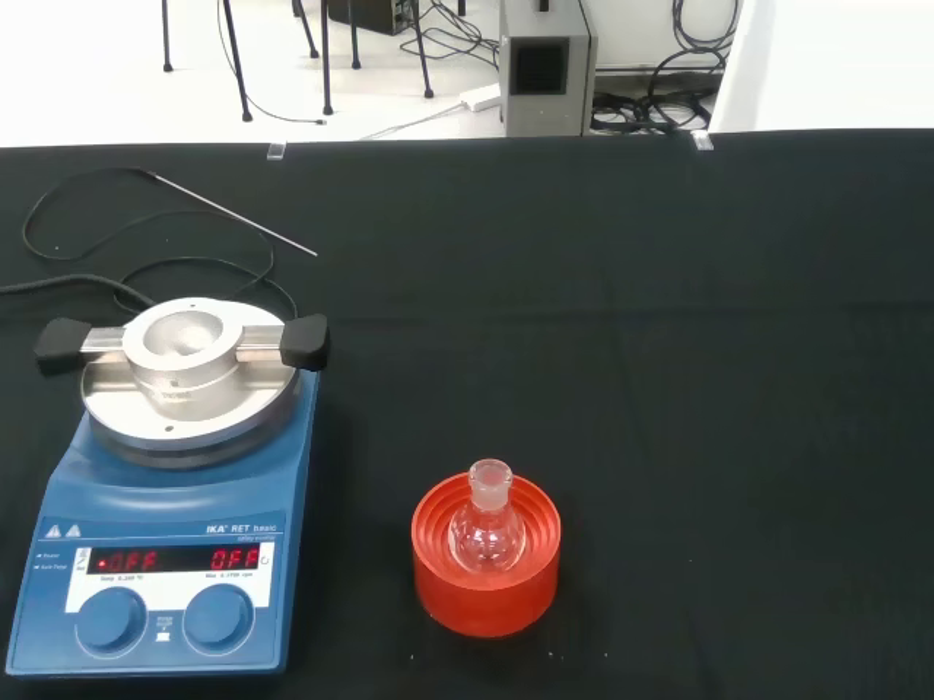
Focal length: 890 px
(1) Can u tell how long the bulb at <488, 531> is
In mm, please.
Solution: Approximately 71 mm.
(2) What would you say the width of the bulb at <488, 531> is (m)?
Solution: Approximately 0.04 m.
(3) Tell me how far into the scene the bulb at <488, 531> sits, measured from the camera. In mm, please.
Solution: Approximately 548 mm.
